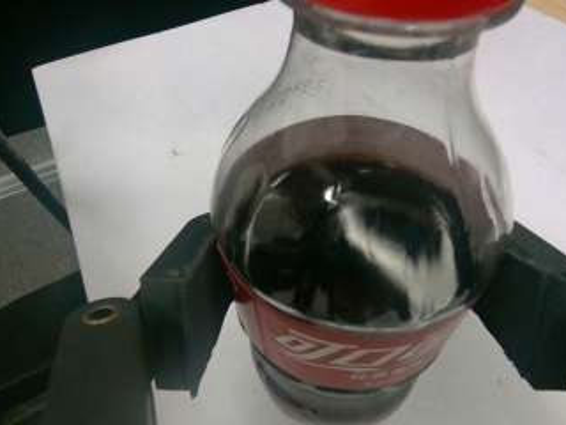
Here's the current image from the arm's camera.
The small cola bottle at (359,239) has a depth from the camera of 68 millimeters.
Of the two, the point at (545,282) and the point at (522,204), the one nearest the camera is the point at (545,282).
The distance from the point at (147,252) to the small cola bottle at (359,239) is 200 millimeters.
The distance from the camera to the point at (84,115) exceeds that to the point at (305,89) by 267 millimeters.
Measured from the camera, the point at (554,186) is 241 millimeters away.
Looking at the point at (147,252) and the point at (428,220), the one further back is the point at (147,252).
